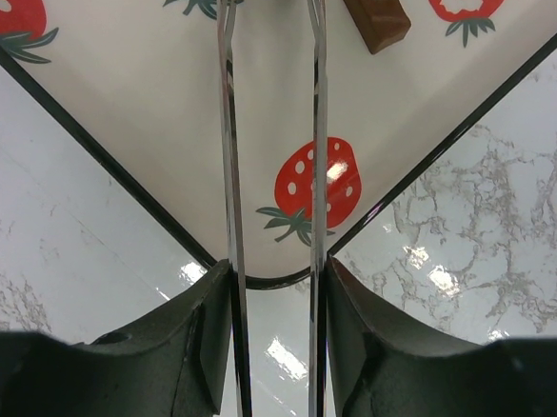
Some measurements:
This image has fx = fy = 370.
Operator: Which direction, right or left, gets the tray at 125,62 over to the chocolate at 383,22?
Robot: right
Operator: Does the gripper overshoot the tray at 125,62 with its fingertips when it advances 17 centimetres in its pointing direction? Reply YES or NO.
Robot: YES
